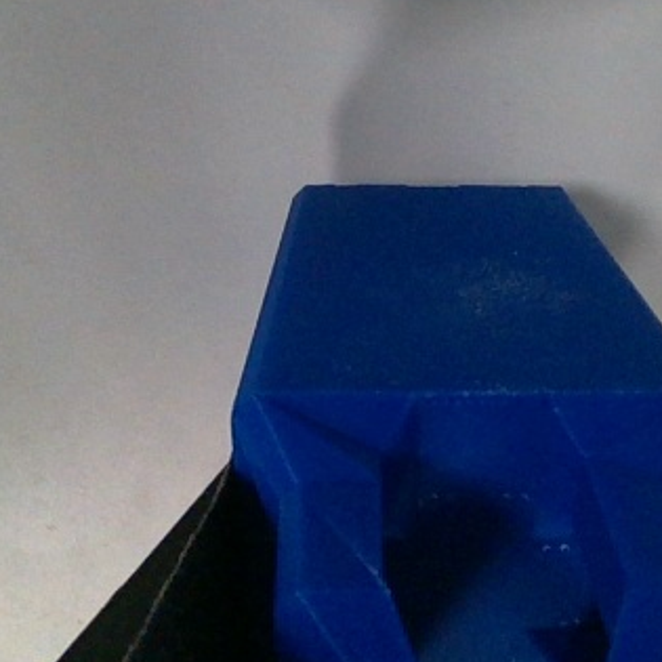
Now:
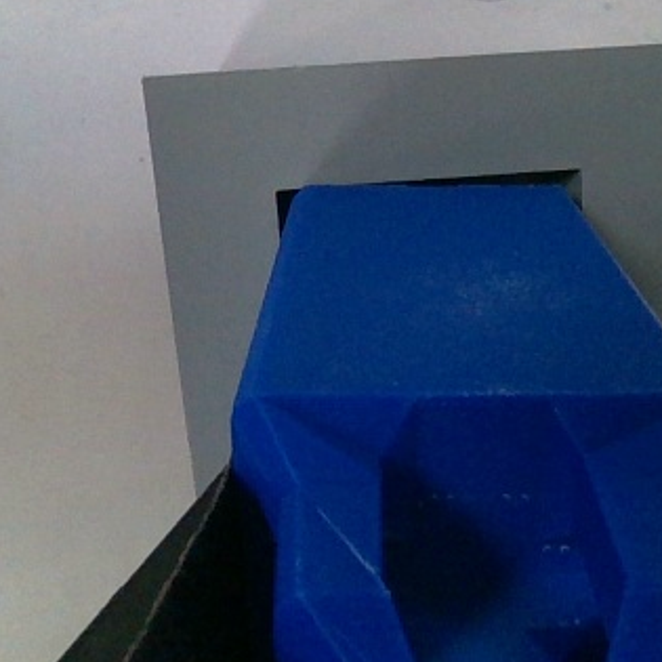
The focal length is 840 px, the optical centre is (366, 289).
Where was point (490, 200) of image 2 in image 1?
moved
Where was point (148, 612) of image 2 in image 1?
on the gripper
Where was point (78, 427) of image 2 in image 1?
out of view
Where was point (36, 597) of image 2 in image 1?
out of view
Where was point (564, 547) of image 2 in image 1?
on the gripper
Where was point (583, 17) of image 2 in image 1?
out of view
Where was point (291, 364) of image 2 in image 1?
on the gripper
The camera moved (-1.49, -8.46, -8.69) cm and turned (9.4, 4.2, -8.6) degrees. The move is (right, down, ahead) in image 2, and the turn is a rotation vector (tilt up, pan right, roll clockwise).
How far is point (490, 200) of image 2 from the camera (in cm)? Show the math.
Same point in image 1: it moved, so can't triangulate
Depth ≈ 12.9 cm
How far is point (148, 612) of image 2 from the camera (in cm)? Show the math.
Same point in image 1: it moves with the camera, so can't triangulate
Depth ≈ 6.9 cm
